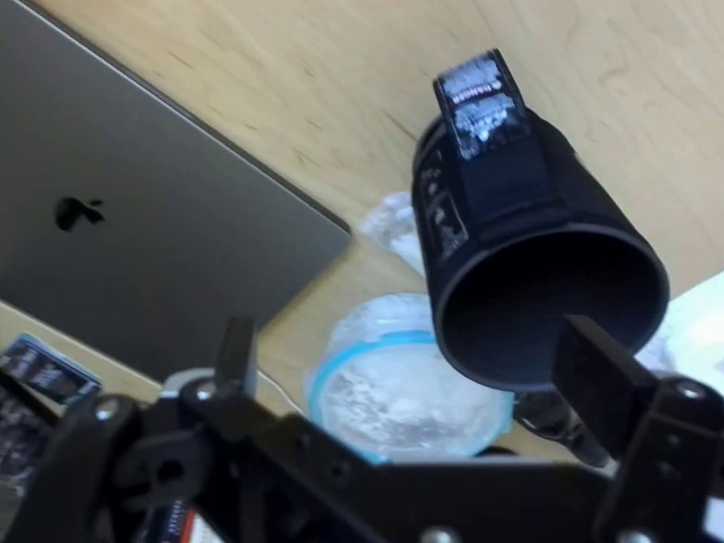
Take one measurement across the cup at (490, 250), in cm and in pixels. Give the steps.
Actual span ≈ 10.0 cm
Edge pixels: (430, 298), (590, 173)
Span in pixels = sqrt((590 - 430)^2 + (298 - 173)^2) = 203 px
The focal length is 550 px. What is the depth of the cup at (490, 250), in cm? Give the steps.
Distance from the camera = focal length * actual span / span in pixels = 550 * 10.0 / 203 = 27.1 cm
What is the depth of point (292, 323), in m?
0.505
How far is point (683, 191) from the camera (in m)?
0.405
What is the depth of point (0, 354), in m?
0.526
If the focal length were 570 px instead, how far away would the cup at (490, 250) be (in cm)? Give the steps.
Distance from the camera = focal length * actual span / span in pixels = 570 * 10.0 / 203 = 28.1 cm
